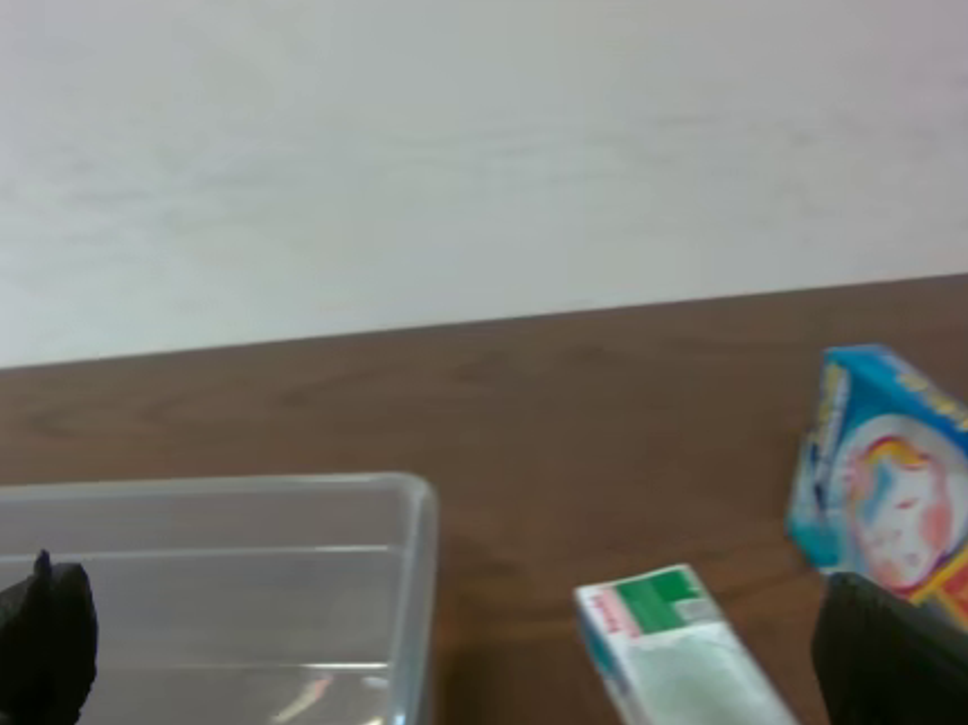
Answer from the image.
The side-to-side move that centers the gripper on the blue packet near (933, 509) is seven inches to the right.
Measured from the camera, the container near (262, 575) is twelve inches away.
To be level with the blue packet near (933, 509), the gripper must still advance six inches.
